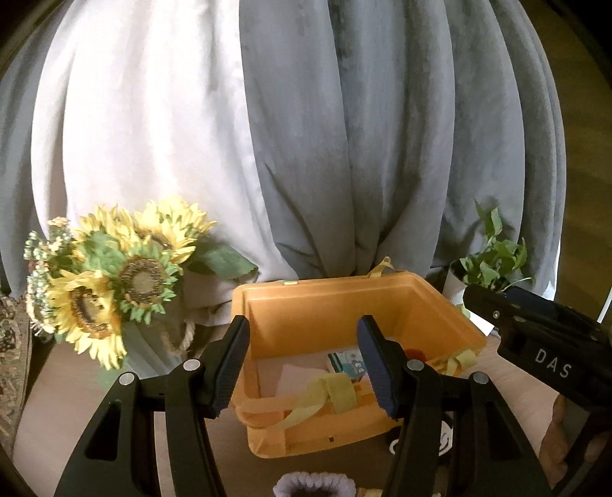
### Depth reading at the surface at (402, 306) in cm? Format: JSON
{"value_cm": 36.8}

### Depth reading at the surface at (285, 432) in cm? Format: JSON
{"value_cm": 19.7}

### Depth reading at the surface at (448, 349) in cm? Format: JSON
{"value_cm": 25.9}

### Depth reading at the surface at (394, 355) in cm? Format: JSON
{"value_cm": 8.3}

### Depth reading at the surface at (170, 156) in cm? Format: JSON
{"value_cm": 29.2}

